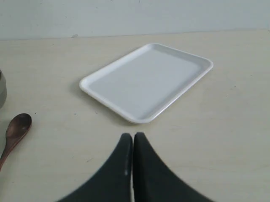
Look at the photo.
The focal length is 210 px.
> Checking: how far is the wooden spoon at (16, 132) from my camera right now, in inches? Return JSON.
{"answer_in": 13.3}
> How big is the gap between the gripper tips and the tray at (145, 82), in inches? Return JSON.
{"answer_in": 12.9}
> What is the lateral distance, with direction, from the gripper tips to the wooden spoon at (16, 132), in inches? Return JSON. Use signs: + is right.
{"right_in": -7.4}
